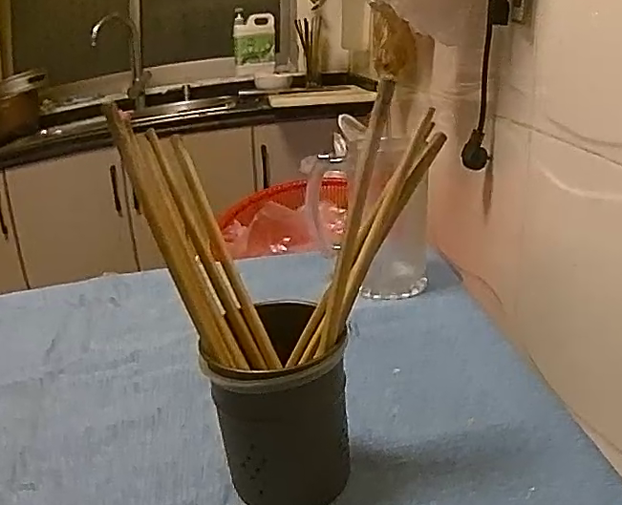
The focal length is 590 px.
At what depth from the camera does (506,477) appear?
32.0 centimetres

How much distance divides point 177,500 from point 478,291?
0.631 metres

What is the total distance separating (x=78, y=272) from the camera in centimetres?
162.7

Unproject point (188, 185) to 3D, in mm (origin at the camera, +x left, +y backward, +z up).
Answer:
(73, -341, 40)

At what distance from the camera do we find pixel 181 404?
0.424m

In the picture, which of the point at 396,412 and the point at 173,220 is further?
the point at 396,412

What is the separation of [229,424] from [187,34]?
1988mm

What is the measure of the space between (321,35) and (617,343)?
1692 mm

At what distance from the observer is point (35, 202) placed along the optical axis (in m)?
1.538

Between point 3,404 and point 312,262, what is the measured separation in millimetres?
371

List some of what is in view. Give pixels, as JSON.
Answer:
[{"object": "clear jug", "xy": [401, 240]}]

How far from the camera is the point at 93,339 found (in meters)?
0.536

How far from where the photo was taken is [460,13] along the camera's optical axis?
0.701 meters

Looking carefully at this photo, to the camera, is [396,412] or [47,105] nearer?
[396,412]

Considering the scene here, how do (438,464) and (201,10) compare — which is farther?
(201,10)

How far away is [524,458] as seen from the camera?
33.3cm

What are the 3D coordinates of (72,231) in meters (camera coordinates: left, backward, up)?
(0.682, -1.579, 0.082)

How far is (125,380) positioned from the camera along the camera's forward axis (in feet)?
1.514
